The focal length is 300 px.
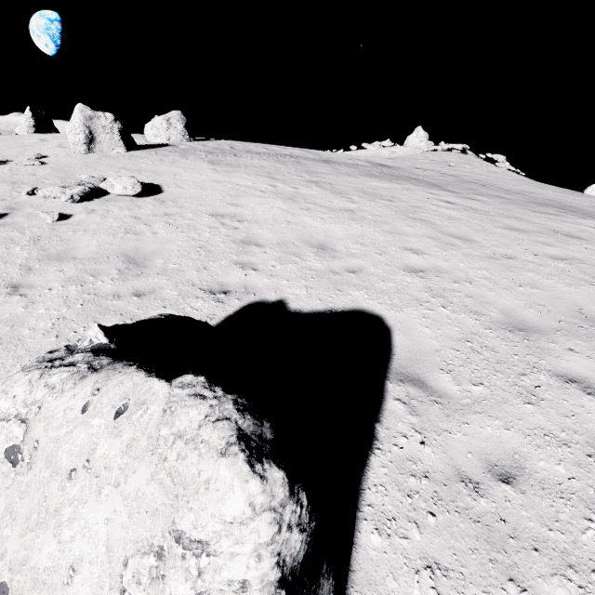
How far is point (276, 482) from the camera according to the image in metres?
1.20

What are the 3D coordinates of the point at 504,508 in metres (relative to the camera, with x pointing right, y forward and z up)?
(1.93, 2.78, -1.97)

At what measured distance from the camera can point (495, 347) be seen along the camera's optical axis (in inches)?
179

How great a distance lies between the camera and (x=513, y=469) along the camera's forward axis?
10.0 feet

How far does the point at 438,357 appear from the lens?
4.32 metres

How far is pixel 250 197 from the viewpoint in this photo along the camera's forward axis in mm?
10609

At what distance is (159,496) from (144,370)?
0.75m

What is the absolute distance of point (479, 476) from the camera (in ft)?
9.84

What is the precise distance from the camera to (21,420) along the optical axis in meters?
1.73

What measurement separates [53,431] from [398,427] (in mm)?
3160

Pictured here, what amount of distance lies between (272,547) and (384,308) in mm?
4523

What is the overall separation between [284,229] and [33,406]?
7037mm

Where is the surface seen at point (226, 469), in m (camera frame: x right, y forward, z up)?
(-0.28, 1.15, -0.66)

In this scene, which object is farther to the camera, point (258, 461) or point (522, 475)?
point (522, 475)

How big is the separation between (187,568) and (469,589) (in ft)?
8.10

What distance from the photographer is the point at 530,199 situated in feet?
47.6

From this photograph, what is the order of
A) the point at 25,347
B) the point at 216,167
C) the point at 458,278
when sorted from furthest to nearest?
the point at 216,167
the point at 458,278
the point at 25,347

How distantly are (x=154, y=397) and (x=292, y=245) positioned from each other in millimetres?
6123

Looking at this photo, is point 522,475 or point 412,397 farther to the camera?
point 412,397

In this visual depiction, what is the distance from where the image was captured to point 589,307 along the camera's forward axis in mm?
5598

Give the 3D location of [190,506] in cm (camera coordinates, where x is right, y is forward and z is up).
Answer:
(-42, 116, -81)

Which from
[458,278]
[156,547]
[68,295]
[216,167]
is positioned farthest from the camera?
[216,167]
